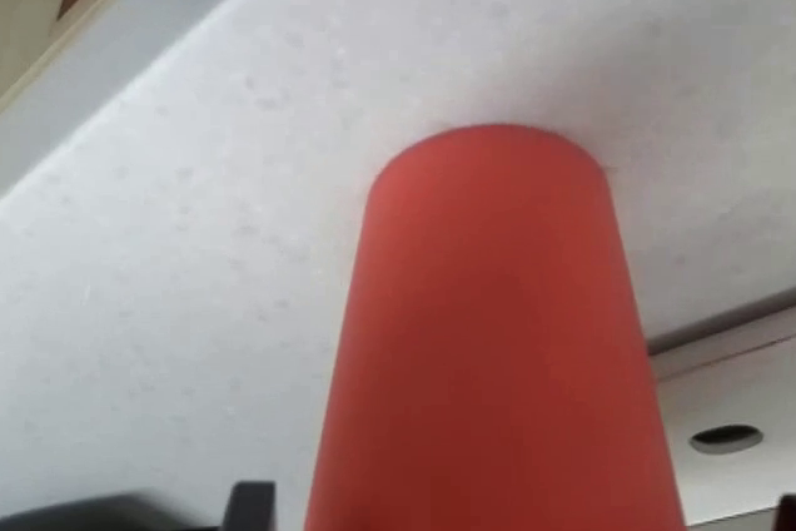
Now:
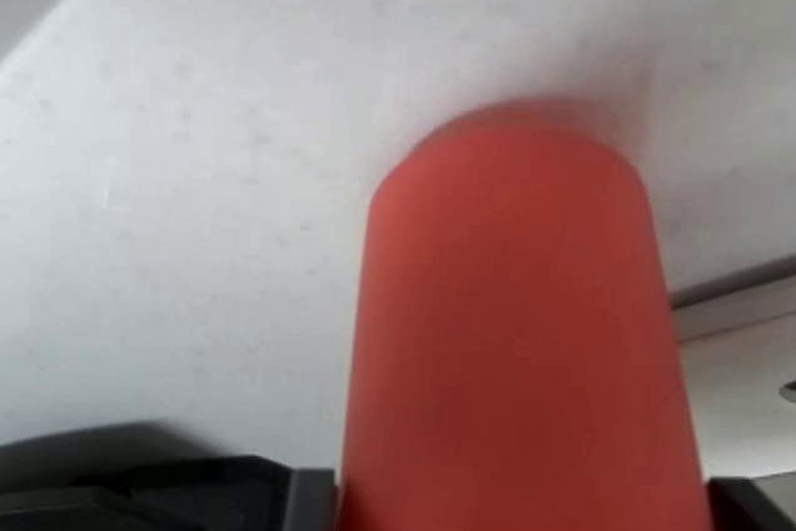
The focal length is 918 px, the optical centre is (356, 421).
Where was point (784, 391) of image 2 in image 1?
[692, 442]
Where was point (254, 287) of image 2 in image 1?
[236, 360]
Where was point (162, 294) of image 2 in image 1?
[153, 368]
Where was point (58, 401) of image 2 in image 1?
[47, 474]
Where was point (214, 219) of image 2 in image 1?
[204, 299]
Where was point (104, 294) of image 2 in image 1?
[101, 369]
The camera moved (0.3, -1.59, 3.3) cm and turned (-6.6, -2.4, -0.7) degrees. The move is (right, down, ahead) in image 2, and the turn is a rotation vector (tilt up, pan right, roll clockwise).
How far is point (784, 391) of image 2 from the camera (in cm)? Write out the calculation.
Same point in image 1: (692, 442)
Lens distortion: small
Corrected for the turn = (692, 442) rotated by (6.6, 2.4, 0.7) degrees = (738, 340)
Shift in y = 340 − 391 = -51 px
Pixels from centre = 340 − 421 = -81 px
Depth = (focal length × move down − pixels from centre × move ahead) ÷ shift = (918 × (-1.59) − (-81) × 3.3) ÷ (-51) = (-1459.62 − (-267.3)) ÷ (-51) = -1192.32 ÷ (-51) = 23.4 cm
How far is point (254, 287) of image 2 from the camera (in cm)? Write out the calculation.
Same point in image 1: (236, 360)
Lens distortion: small
Corrected for the turn = (236, 360) rotated by (6.6, 2.4, 0.7) degrees = (275, 252)
Shift in y = 252 − 287 = -35 px
Pixels from centre = 252 − 421 = -169 px
Depth = (focal length × move down − pixels from centre × move ahead) ÷ shift = (918 × (-1.59) − (-169) × 3.3) ÷ (-35) = (-1459.62 − (-557.7)) ÷ (-35) = -901.92 ÷ (-35) = 25.8 cm
